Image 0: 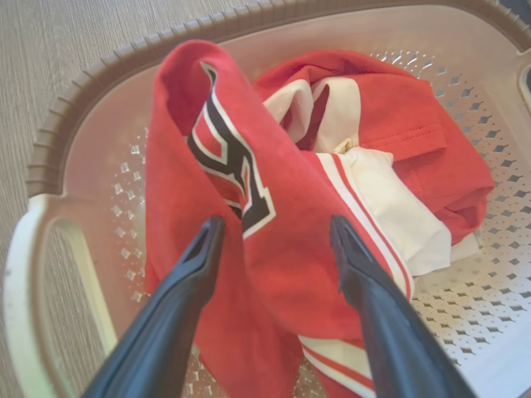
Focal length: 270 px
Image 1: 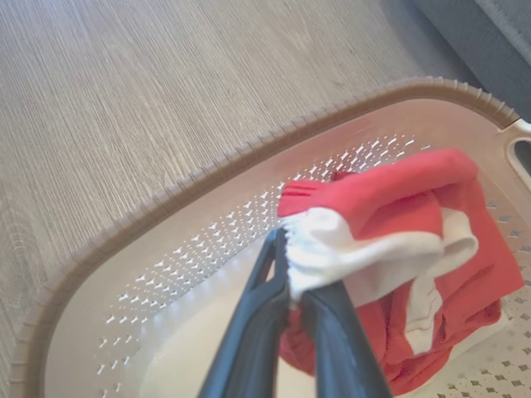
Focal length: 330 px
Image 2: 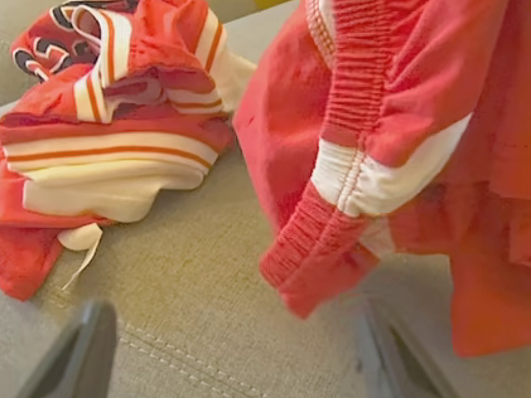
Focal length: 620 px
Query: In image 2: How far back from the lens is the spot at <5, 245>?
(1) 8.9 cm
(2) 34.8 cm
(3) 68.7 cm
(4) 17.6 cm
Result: (2) 34.8 cm
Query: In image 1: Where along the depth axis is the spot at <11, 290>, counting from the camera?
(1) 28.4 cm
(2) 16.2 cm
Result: (1) 28.4 cm
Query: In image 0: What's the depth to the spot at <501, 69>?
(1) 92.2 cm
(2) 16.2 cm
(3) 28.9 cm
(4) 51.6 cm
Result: (2) 16.2 cm
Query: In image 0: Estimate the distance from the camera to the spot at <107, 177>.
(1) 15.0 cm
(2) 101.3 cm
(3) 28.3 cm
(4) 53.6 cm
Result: (1) 15.0 cm
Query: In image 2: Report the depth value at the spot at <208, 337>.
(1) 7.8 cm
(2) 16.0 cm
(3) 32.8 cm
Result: (3) 32.8 cm
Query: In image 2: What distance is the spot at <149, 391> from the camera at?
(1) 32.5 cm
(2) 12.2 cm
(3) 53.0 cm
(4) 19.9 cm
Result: (1) 32.5 cm
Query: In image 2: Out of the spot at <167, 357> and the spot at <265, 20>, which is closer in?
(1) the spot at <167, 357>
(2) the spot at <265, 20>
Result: (1) the spot at <167, 357>
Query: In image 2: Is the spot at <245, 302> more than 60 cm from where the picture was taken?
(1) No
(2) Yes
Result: (1) No
